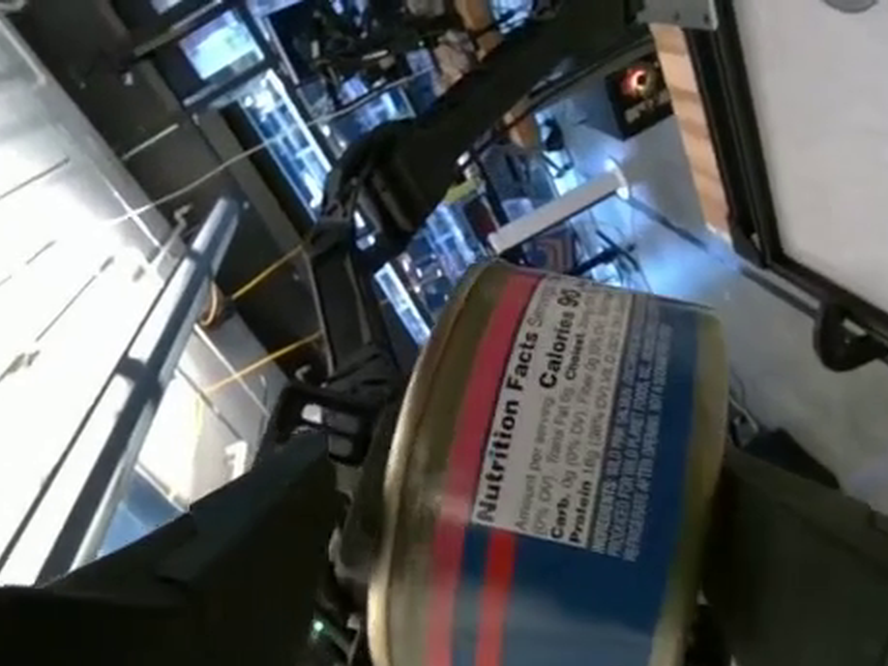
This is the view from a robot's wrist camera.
the held tin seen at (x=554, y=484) offset left or right of the fingertips	right: 0.006 m
the held tin distance to camera	0.090 m
